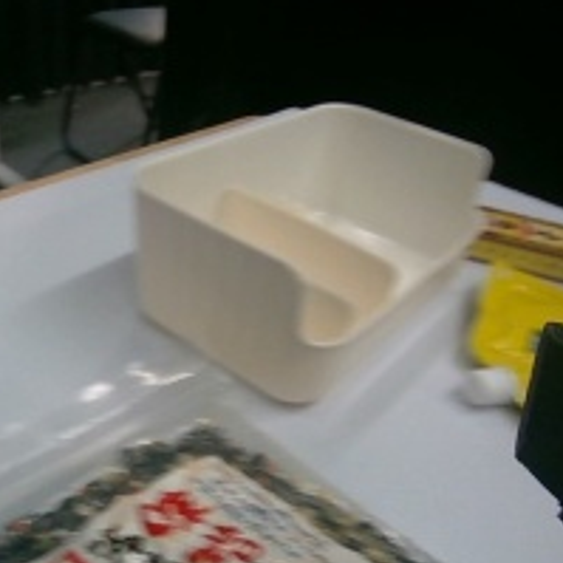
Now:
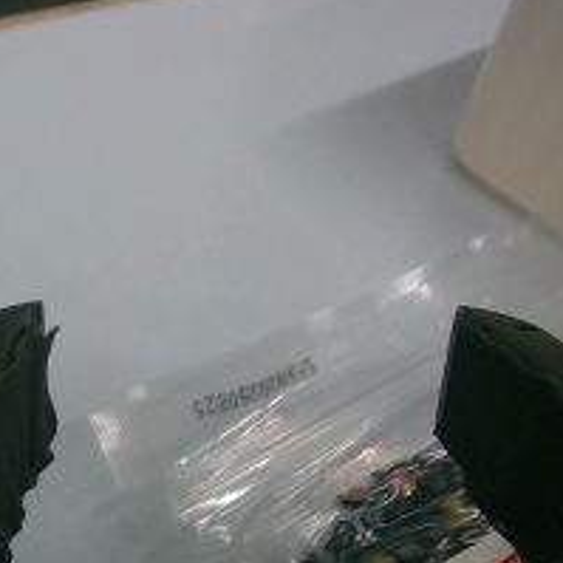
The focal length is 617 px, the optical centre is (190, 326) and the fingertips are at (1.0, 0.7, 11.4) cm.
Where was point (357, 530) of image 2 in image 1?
out of view
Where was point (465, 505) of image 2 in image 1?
[46, 534]
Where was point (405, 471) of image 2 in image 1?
[20, 520]
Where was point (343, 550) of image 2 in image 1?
out of view
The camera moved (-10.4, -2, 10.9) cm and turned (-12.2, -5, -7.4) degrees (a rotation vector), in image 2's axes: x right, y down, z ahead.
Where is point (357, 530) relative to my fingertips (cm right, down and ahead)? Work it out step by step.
Same point in image 1: out of view, so can't triangulate
Depth ≈ 14.3 cm
Right of the camera = (x - centre x) · depth / focal length = (357 - 190) · 14.3 / 617 = 3.9 cm
Down from the camera = (y - centre y) · depth / focal length = (530 - 326) · 14.3 / 617 = 4.7 cm
Offset = (right, down, depth) - fingertips = (3.9, 4.7, 14.3) - (1.0, 0.7, 11.4) = (2.9, 4.0, 2.9) cm
Between the fingers? no
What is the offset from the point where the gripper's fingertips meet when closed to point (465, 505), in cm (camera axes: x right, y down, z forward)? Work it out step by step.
Same point in image 1: (46, 534)
Lens distortion: small
Corrected for the turn = (46, 534) rotated by (12.2, 5, 7.4) degrees = (91, 378)
Parallax in x = 91 - 465 = -374 px
Pixels from centre = 91 - 190 = -99 px
Depth = (focal length · move right - pixels from centre · move ahead) / parallax = (617 · (-10.4) - (-99) · 10.9) / (-374) = (-6416.8 - (-1079.1)) / (-374) = -5337.7 / (-374) = 14.3 cm
Right of the camera = (x - centre x) · depth / focal length = (465 - 190) · 14.3 / 617 = 6.4 cm
Down from the camera = (y - centre y) · depth / focal length = (505 - 326) · 14.3 / 617 = 4.1 cm
Offset = (right, down, depth) - fingertips = (6.4, 4.1, 14.3) - (1.0, 0.7, 11.4) = (5.4, 3.4, 2.9) cm
Between the fingers? no
